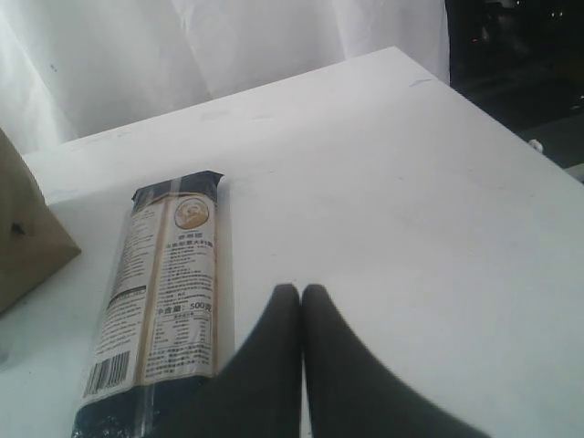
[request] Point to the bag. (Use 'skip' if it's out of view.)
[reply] <27, 241>
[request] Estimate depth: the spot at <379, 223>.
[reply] Along the camera's viewing axis, the spot at <379, 223> is 39.7 cm out.
